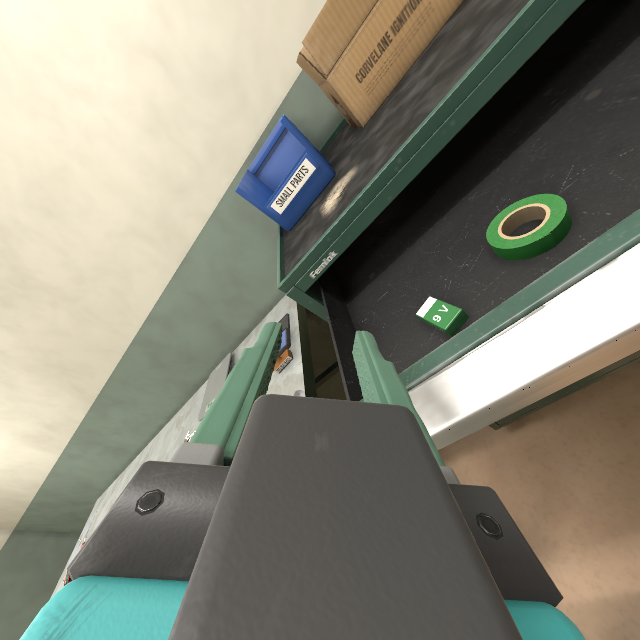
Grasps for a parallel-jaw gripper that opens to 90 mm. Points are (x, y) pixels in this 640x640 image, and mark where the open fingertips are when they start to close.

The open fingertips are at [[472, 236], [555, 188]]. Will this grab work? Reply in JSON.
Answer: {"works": false, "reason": "slips"}

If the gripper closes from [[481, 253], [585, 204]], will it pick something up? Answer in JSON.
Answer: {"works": true}

